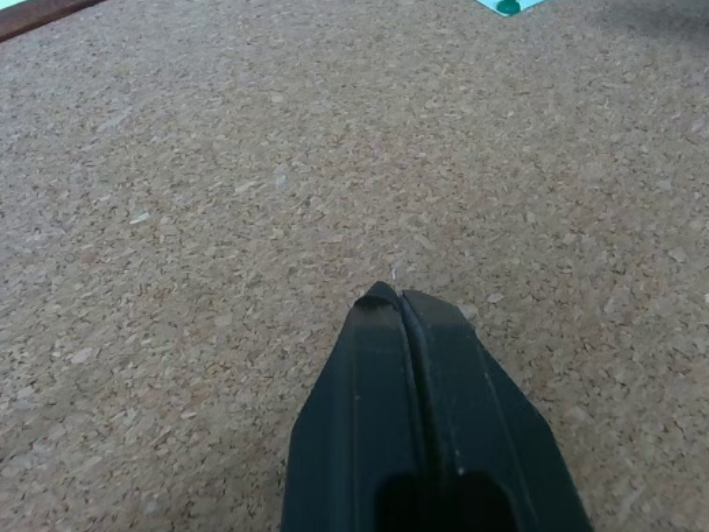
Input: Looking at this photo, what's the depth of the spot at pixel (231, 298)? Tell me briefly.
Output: 11.0 centimeters.
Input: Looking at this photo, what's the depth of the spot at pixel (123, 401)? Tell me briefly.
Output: 9.7 centimeters.
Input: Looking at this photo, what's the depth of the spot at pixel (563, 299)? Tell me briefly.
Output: 10.7 centimeters.
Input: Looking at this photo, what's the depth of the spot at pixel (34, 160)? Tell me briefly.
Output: 13.9 centimeters.
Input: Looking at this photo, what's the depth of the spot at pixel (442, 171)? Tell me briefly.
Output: 13.1 centimeters.
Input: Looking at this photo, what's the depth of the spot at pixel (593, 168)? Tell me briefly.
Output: 13.0 centimeters.
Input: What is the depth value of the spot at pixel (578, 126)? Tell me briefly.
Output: 14.0 centimeters, roughly.
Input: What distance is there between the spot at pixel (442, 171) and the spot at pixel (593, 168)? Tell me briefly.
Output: About 3.7 centimeters, straight-line.
